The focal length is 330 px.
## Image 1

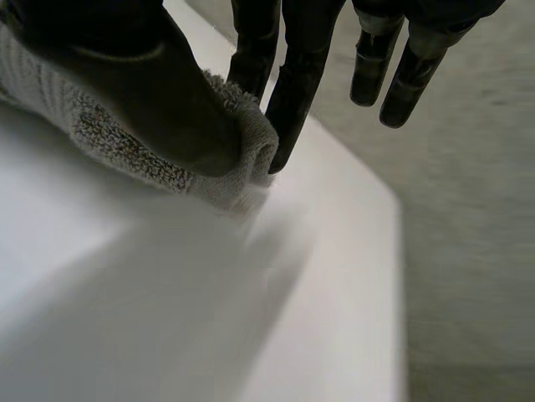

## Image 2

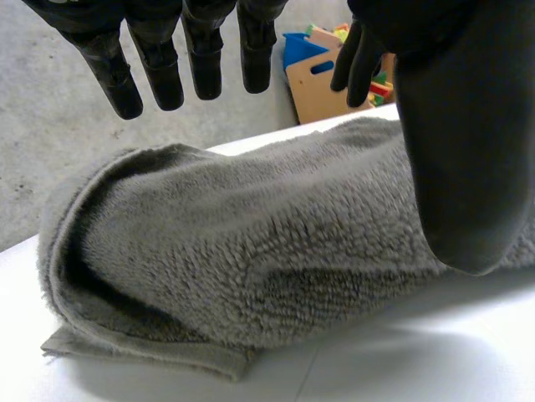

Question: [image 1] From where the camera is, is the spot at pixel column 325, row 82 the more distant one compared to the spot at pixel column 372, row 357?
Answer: yes

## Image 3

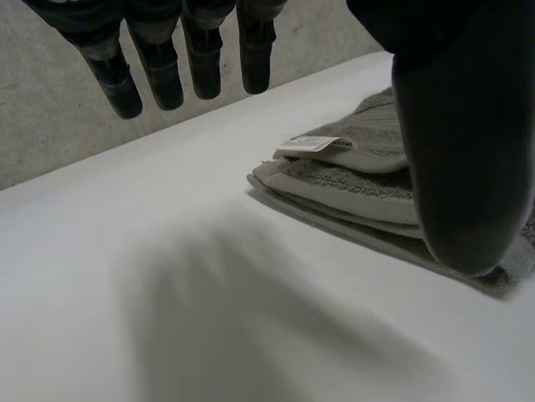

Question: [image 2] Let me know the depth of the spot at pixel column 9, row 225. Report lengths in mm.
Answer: approximately 497 mm

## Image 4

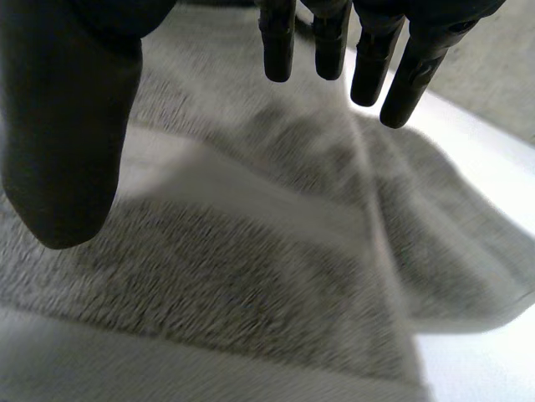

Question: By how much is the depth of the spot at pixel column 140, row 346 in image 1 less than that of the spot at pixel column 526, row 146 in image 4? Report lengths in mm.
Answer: 373 mm

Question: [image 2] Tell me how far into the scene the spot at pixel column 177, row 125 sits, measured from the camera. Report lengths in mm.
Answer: approximately 806 mm

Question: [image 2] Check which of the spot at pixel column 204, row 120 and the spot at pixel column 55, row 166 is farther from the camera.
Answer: the spot at pixel column 204, row 120

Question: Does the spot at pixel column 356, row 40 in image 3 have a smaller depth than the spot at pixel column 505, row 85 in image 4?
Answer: no

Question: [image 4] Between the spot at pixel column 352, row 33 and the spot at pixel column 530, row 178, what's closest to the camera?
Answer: the spot at pixel column 530, row 178

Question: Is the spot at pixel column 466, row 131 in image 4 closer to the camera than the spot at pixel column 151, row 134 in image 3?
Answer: yes

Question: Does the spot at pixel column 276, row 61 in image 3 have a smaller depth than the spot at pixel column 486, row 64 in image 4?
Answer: no

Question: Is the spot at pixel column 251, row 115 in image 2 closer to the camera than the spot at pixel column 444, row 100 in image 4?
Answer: no

